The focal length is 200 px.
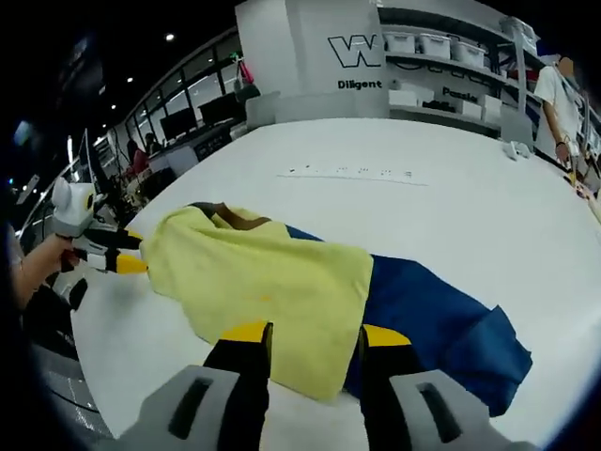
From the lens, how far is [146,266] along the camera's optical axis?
205 millimetres

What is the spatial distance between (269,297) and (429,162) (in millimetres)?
413

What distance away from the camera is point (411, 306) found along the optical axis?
14.7 cm

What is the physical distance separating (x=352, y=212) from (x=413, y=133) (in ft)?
1.610

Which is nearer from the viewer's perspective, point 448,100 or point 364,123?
point 364,123

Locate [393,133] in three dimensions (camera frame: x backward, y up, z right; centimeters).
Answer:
(-53.5, 32.2, 26.4)

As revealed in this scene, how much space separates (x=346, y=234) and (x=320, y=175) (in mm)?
170

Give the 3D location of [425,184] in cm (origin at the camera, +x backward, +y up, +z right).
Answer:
(-29.2, 8.6, 19.7)

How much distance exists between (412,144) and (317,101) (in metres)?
0.661

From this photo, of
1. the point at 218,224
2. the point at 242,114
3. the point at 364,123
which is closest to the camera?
the point at 218,224

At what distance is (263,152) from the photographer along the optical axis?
0.544m

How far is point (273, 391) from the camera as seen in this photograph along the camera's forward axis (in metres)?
0.116

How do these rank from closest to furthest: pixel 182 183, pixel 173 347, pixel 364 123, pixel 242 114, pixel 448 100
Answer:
1. pixel 173 347
2. pixel 182 183
3. pixel 364 123
4. pixel 448 100
5. pixel 242 114

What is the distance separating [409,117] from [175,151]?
262.7cm

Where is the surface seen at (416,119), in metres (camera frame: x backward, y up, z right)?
(-1.717, 1.288, 1.180)

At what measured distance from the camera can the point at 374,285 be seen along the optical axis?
0.169 metres

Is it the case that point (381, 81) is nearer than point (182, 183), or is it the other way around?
point (182, 183)

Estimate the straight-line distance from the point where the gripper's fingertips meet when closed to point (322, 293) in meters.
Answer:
0.030

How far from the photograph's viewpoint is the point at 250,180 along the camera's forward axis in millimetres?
399

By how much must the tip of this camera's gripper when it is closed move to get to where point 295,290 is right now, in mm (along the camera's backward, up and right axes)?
(-34, 8, -25)

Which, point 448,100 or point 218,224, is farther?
point 448,100

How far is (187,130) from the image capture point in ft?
7.079

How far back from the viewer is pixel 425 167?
1.108 feet

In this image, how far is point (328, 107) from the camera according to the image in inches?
34.45

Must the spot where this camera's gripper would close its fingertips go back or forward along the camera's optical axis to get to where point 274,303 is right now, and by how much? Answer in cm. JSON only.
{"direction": "forward", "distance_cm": 3.2}

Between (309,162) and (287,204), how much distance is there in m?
0.169

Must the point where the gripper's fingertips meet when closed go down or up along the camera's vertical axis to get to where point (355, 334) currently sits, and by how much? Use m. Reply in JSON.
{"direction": "down", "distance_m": 0.019}
